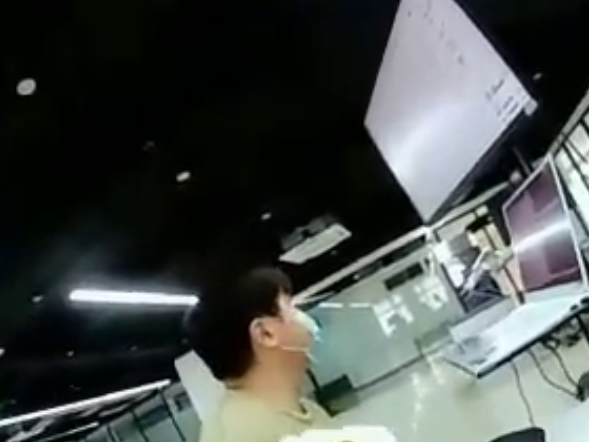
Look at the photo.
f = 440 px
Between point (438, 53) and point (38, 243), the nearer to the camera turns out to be point (438, 53).
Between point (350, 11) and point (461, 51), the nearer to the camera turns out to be point (461, 51).
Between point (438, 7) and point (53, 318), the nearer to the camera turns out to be point (438, 7).
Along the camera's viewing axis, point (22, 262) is 2.9 m out.
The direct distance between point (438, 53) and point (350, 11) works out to 1.8 m.
